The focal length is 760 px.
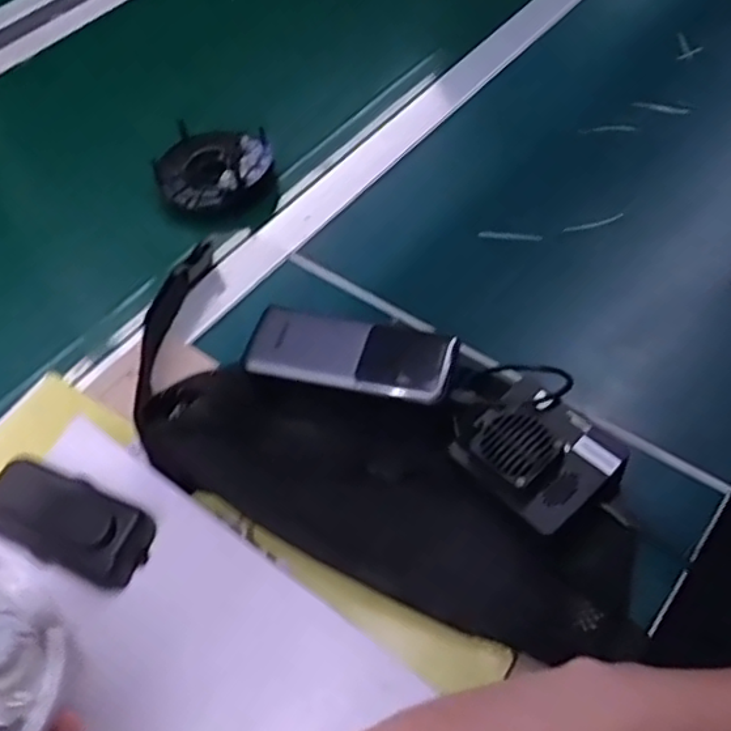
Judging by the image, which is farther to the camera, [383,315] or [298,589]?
[383,315]

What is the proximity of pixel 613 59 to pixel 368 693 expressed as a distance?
63.7 cm

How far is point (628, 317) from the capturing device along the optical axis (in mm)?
1029

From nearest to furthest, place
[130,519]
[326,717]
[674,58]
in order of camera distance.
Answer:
1. [326,717]
2. [130,519]
3. [674,58]

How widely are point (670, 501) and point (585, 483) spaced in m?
0.07

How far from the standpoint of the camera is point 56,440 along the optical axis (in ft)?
1.60

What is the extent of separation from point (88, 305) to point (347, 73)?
0.57 meters

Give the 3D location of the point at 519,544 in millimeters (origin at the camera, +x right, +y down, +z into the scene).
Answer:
(84, 97, 412)

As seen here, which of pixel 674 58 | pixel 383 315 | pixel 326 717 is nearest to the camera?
pixel 326 717

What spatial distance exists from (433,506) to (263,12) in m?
0.97

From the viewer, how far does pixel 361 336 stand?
18.21 inches

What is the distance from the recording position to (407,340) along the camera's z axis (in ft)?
1.52

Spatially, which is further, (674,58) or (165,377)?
(674,58)

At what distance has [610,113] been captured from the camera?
784 mm

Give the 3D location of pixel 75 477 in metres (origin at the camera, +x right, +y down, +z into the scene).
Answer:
(-0.179, 0.069, 0.464)

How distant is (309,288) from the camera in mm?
566

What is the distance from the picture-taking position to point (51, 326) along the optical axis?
909mm

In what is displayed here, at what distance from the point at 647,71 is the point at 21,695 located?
2.368 feet

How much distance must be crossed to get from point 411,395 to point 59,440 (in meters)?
0.22

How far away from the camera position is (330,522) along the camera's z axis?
0.42 metres

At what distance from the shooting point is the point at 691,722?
1.168 feet

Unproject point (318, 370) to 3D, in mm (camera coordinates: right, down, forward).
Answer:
(-28, 3, 452)

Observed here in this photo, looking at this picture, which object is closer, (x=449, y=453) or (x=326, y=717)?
(x=326, y=717)
